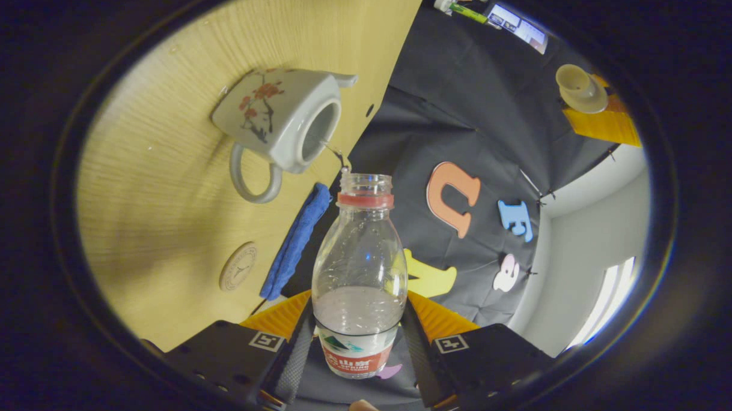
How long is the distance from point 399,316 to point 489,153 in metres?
1.189

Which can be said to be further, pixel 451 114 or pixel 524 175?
pixel 524 175

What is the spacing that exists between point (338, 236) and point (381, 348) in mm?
101

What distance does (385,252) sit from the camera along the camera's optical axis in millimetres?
111

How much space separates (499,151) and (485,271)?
82.4cm

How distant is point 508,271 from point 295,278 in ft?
3.689

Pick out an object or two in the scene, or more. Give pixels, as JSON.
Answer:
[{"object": "table", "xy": [174, 227]}, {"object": "open teapot", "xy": [279, 122]}, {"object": "teapot lid", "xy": [580, 89]}, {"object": "blue towel", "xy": [294, 242]}, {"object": "coaster", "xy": [238, 266]}, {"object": "water bottle", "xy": [359, 269]}]

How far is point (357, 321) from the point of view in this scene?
3.85 inches

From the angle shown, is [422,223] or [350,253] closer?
[350,253]

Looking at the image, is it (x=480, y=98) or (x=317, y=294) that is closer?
(x=317, y=294)

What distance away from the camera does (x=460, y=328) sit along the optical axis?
79mm

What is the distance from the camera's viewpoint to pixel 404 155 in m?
0.800

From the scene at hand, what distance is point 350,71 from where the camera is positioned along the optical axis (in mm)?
248

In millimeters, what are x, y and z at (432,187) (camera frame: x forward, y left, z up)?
(805, -291, 90)

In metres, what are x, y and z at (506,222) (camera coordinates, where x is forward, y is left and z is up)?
(0.919, -0.841, -0.110)

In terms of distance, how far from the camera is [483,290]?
29.89 inches

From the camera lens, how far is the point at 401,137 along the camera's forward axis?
822 millimetres

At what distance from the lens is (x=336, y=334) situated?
9.8 centimetres
